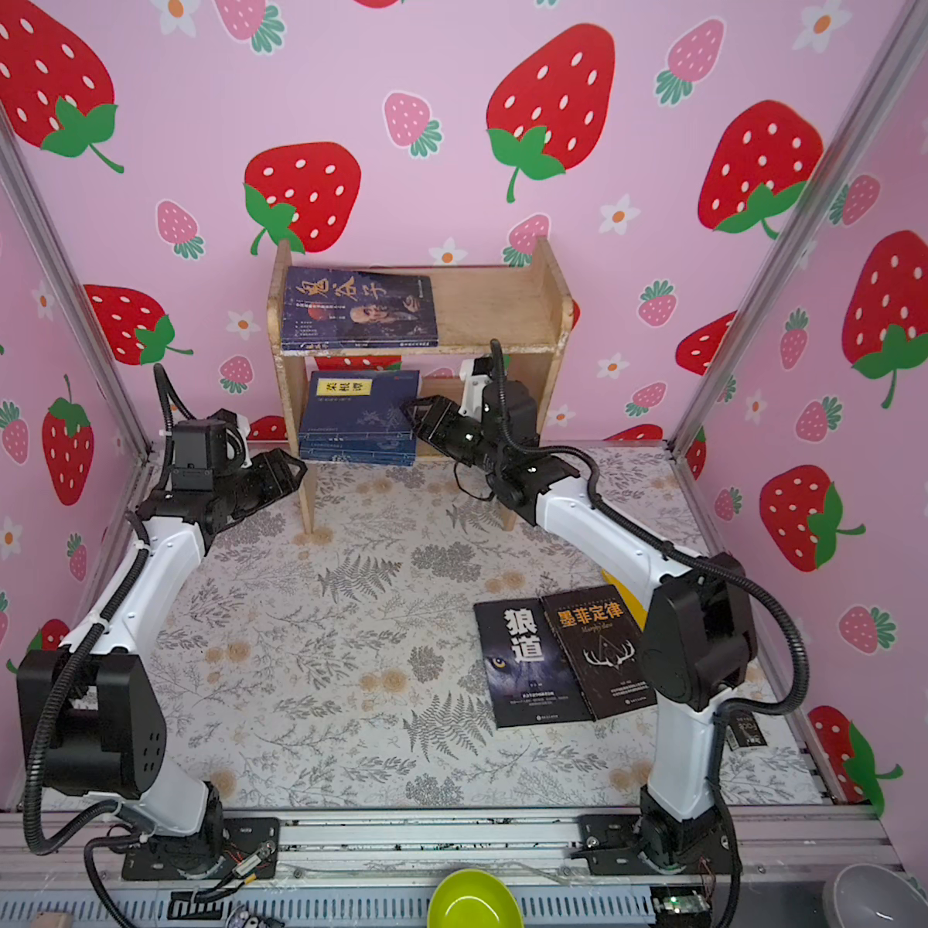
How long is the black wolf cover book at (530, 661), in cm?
20.5
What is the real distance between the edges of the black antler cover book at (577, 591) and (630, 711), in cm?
20.0
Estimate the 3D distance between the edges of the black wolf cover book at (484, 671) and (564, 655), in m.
0.134
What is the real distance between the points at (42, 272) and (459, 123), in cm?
70.0
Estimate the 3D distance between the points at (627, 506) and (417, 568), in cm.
46.1
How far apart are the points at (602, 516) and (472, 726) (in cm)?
42.6
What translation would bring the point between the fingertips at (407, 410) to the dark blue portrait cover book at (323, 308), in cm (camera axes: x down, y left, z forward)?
-13.0, 12.0, -7.7
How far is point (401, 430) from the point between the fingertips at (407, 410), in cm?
3.3
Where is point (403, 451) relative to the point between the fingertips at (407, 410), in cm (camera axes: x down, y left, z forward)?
6.0, 0.5, 3.0
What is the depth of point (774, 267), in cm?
94.4
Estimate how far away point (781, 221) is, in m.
0.913
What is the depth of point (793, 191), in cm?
87.9
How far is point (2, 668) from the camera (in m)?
0.829
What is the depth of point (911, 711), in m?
0.699
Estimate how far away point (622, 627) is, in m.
0.954
